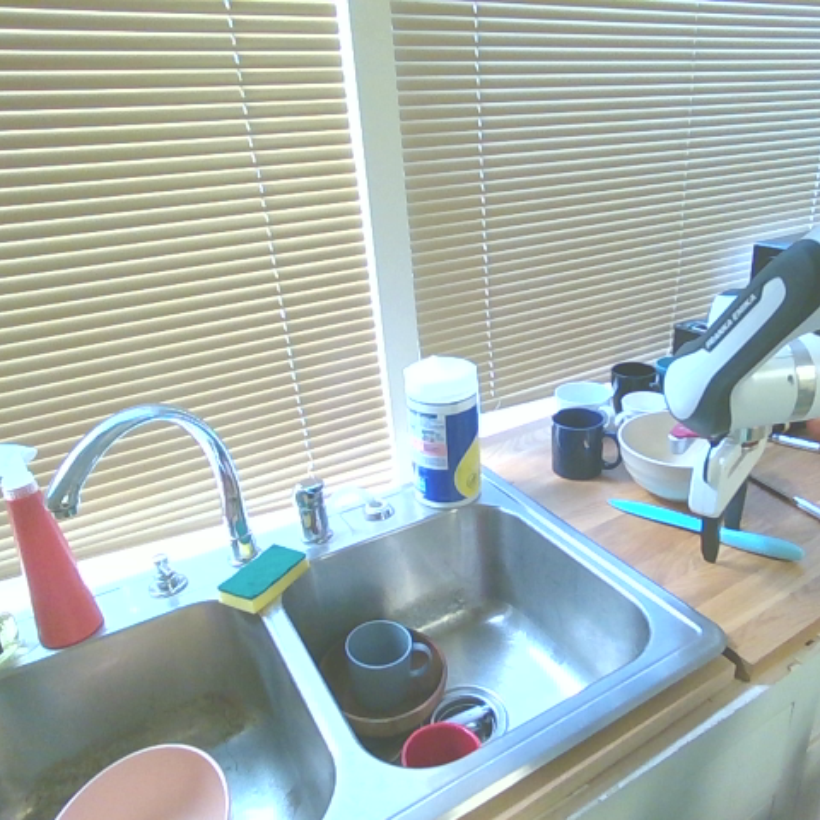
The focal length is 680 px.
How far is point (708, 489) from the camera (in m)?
0.786
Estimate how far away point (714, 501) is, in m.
0.786
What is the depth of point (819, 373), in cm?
68.0
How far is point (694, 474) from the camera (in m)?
0.793
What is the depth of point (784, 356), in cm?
68.3
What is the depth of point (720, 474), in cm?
77.7
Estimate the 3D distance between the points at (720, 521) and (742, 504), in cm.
9.7
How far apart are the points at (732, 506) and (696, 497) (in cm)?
16.3
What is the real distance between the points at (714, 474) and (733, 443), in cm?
5.7
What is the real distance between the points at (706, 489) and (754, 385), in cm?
16.4
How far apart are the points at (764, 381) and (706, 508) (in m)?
0.187
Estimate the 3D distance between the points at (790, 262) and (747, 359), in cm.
9.5
